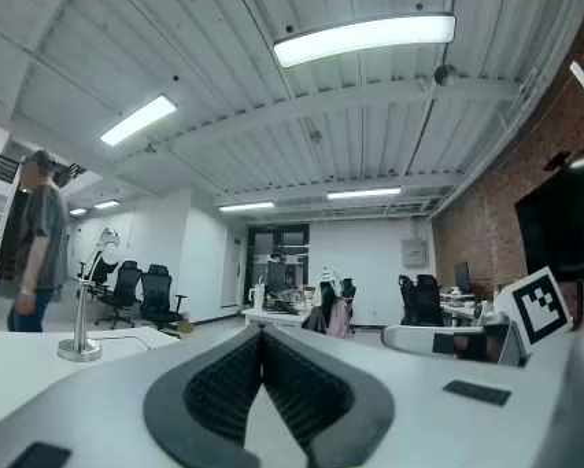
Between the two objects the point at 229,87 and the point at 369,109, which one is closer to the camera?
the point at 229,87

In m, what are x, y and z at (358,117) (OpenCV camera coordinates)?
(0.815, -1.354, 2.233)

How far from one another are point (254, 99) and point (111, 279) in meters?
4.929

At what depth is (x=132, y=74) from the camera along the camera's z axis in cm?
134.4

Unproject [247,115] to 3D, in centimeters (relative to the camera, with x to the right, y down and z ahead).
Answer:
(-46.8, -132.6, 207.8)

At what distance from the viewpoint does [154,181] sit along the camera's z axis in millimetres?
3542

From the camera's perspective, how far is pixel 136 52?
3.748ft

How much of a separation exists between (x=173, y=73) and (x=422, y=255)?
5.576 m

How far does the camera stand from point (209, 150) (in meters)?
2.777

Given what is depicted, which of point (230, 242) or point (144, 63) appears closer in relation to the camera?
point (144, 63)

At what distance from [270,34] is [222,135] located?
1218 millimetres

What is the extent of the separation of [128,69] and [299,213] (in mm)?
4499

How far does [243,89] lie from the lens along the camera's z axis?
1800 millimetres

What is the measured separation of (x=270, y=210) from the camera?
5020mm

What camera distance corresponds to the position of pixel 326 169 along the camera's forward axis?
134.71 inches

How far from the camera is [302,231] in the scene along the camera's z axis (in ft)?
17.787
